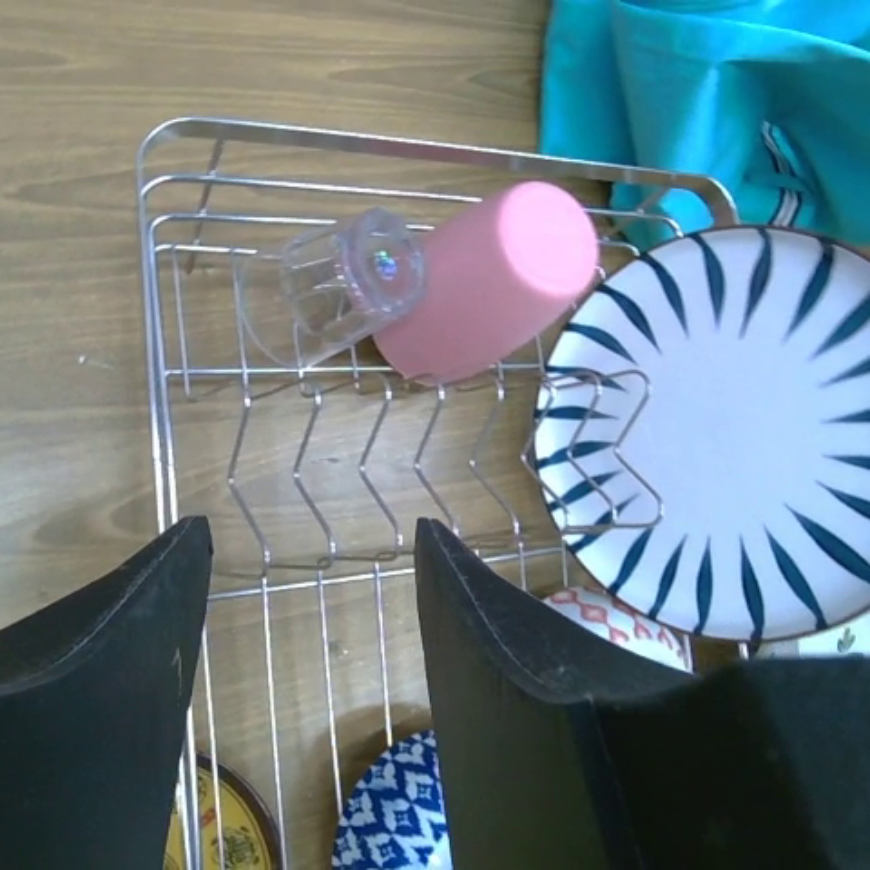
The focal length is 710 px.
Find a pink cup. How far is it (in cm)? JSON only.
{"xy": [512, 261], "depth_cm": 29.1}
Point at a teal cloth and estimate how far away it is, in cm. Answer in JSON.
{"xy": [778, 98], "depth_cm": 45.9}
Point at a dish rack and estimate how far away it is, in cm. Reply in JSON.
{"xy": [314, 466], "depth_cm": 39.0}
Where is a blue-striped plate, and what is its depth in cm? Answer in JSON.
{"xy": [769, 336], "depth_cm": 33.4}
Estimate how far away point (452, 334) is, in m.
0.33
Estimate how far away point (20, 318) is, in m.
0.34
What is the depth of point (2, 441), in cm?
33.5
